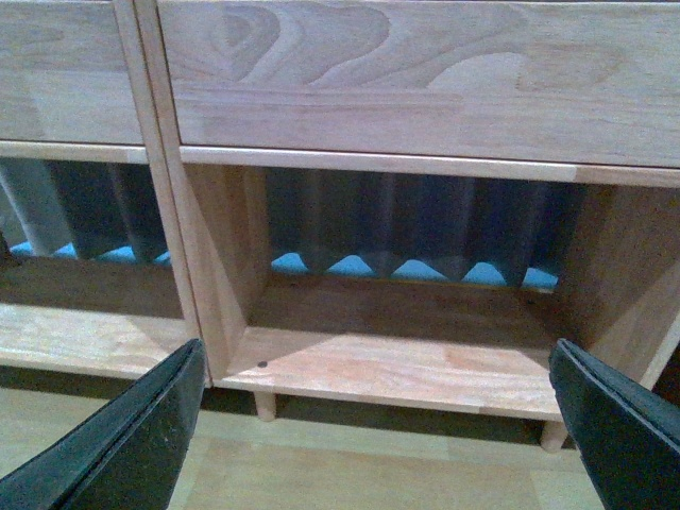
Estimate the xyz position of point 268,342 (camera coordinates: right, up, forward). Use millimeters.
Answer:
(-117, -135, 690)

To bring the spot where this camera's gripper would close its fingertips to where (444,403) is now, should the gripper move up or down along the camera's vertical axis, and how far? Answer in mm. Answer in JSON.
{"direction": "down", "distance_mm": 179}

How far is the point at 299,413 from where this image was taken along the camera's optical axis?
72.2 centimetres

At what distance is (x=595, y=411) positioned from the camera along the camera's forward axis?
3.34 inches

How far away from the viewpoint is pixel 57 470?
0.062 m

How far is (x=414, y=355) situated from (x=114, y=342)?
488 millimetres

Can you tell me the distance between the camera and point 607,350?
58.9 centimetres

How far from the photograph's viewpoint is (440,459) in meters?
0.659

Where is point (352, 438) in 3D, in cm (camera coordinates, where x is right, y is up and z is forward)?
(1.9, -29.0, 68.7)

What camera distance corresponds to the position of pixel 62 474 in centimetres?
6.1

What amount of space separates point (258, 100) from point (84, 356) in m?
0.529

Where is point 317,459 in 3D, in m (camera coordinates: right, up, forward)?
(-0.036, -0.314, 0.663)

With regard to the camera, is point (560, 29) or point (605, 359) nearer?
point (560, 29)

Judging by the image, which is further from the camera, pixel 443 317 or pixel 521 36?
pixel 443 317

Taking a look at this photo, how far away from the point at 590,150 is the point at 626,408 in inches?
13.87

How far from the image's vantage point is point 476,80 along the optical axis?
0.342 meters

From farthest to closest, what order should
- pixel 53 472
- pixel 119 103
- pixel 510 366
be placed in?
pixel 510 366 > pixel 119 103 > pixel 53 472

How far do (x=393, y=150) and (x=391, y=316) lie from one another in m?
0.426

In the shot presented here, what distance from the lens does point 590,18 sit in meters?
0.311

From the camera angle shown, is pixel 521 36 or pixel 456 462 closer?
pixel 521 36

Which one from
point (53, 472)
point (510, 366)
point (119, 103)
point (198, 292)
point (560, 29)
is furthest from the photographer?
point (510, 366)

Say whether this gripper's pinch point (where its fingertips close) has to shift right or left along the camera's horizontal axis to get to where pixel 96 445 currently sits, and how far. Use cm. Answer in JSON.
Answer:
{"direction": "left", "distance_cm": 4.7}

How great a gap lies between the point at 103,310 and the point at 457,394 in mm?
613

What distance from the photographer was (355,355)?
0.671 m

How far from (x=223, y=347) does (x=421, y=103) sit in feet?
1.432

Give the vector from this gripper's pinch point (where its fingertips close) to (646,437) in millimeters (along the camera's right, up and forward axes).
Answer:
(45, -8, -27)

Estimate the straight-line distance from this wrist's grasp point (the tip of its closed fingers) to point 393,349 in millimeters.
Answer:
601
